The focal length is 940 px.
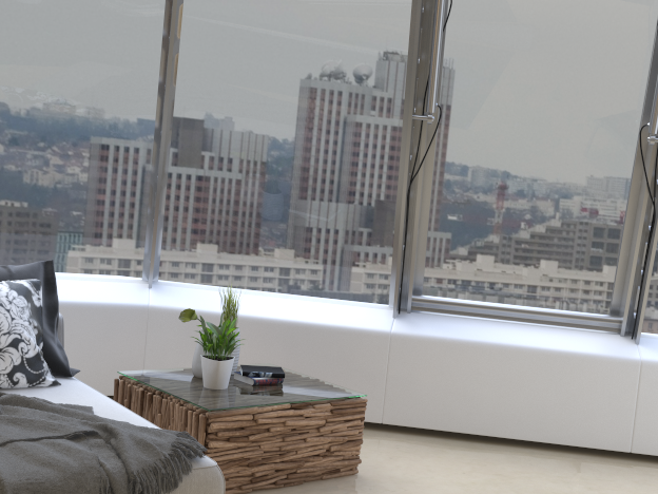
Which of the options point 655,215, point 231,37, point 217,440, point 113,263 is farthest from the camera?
point 113,263

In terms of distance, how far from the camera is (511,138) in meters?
5.79

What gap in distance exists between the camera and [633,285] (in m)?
5.91

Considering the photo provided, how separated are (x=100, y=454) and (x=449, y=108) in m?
3.34

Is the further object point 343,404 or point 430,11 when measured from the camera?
point 430,11

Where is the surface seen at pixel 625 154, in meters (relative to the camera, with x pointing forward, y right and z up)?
(5.70, 1.84, 0.57)

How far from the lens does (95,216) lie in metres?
6.24

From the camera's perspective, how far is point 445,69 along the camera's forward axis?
573 cm

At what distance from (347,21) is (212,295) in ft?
6.40

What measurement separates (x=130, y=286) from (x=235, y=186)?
37.2 inches

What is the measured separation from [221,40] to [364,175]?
48.0 inches

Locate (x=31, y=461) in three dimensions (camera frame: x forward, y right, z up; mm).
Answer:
(3145, -974, -705)

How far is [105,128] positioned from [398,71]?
6.15 feet

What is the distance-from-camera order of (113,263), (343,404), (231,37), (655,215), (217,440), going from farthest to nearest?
(113,263) → (231,37) → (655,215) → (343,404) → (217,440)

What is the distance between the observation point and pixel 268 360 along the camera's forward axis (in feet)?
19.3

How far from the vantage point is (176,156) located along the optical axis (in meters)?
6.22

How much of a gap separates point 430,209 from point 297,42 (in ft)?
4.39

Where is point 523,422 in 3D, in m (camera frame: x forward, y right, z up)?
(5.67, 1.20, -1.08)

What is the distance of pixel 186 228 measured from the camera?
20.9 ft

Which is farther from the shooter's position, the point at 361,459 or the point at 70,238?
the point at 70,238

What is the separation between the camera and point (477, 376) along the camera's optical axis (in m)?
5.70

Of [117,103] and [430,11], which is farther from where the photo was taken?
[117,103]

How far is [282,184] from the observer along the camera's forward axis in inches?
242
